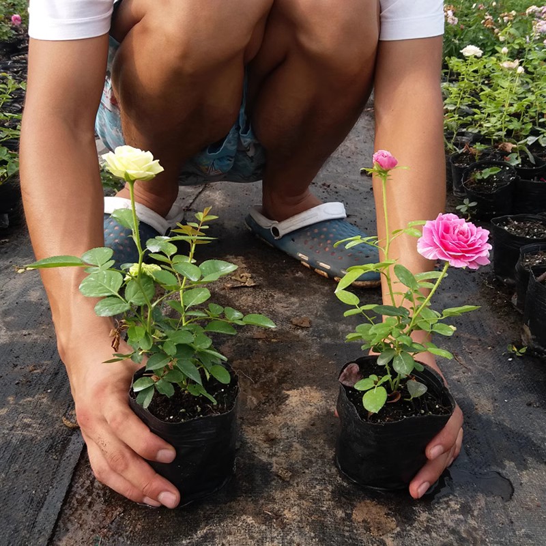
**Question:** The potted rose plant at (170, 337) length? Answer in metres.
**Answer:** Approximately 0.33 m.

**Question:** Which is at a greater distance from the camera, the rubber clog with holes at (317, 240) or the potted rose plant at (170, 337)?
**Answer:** The rubber clog with holes.

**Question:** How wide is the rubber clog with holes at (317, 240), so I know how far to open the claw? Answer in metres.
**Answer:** Approximately 0.10 m.

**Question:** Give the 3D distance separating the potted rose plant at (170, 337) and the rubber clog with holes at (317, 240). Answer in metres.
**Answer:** Approximately 0.52 m.

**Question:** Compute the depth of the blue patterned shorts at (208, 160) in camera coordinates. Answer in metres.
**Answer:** Approximately 1.21 m.

